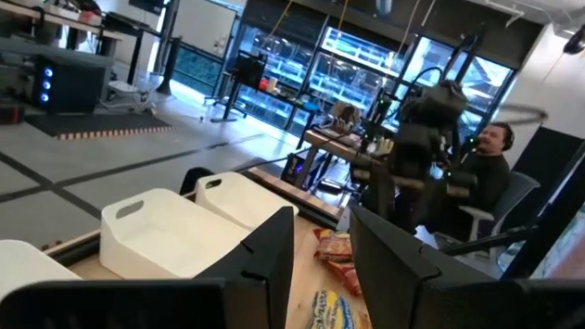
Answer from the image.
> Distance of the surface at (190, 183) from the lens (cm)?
75.4 cm
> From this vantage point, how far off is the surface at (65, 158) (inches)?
88.7 in
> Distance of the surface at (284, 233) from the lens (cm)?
8.2 cm
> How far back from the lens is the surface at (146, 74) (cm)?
432.4 cm
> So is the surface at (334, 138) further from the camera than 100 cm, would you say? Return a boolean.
true
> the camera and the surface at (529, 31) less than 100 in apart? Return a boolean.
false
